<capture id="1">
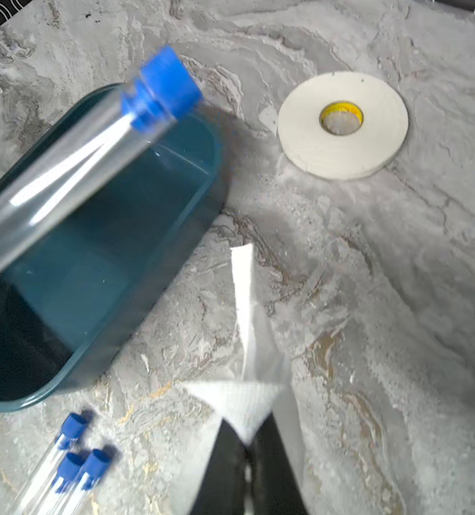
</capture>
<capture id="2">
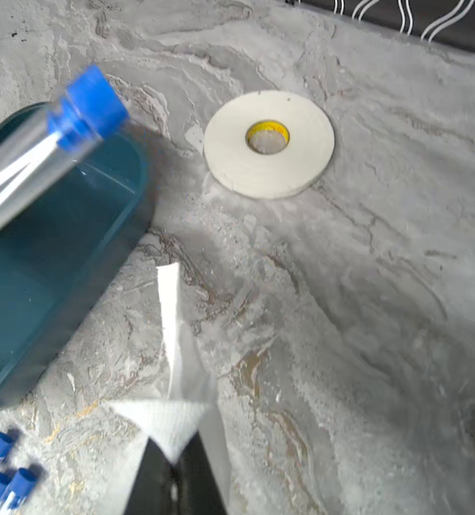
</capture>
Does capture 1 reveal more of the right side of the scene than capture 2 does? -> no
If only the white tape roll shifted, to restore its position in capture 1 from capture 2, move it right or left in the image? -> right
